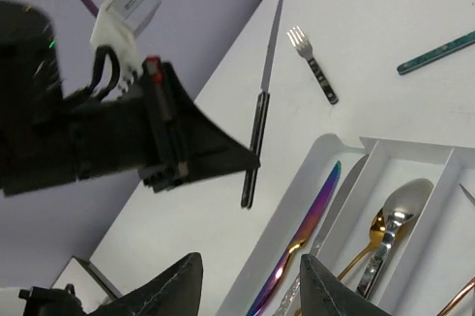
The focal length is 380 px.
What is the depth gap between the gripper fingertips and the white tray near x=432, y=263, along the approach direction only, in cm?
approx. 10.4 cm

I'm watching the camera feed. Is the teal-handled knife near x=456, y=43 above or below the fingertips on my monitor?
above

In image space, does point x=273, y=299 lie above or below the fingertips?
below

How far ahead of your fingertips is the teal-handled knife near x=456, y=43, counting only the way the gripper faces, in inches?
approx. 14.0 in

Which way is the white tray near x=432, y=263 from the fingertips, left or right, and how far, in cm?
15.6 cm right

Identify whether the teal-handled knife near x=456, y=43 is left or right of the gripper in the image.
right

